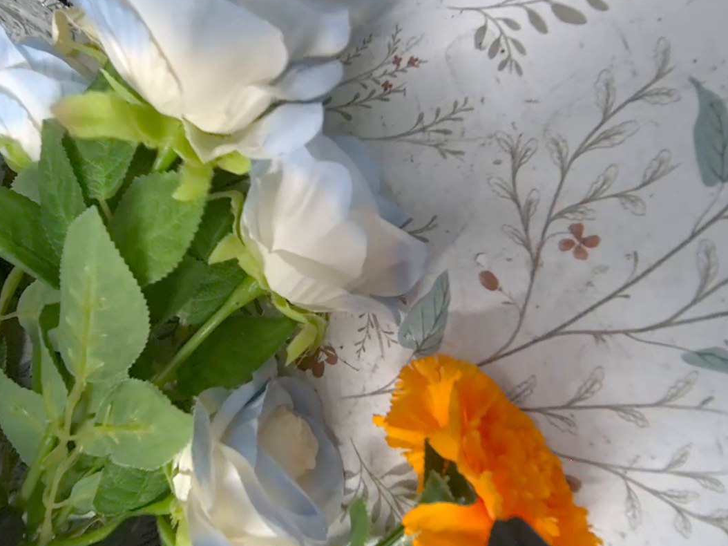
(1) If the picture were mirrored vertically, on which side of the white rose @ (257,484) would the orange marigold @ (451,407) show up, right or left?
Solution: Right.
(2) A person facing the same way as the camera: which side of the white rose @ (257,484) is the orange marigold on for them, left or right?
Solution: Right.
